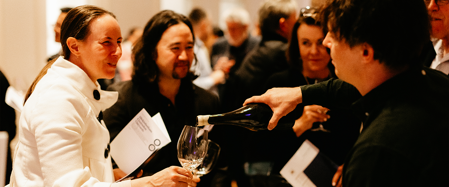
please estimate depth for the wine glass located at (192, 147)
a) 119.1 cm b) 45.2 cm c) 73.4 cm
a)
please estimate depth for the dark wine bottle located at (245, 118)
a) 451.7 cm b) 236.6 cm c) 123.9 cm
c)
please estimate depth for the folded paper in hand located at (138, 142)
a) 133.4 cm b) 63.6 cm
a)
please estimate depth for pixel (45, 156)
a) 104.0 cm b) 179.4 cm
a)
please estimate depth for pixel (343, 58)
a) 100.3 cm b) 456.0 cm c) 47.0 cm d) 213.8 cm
a)
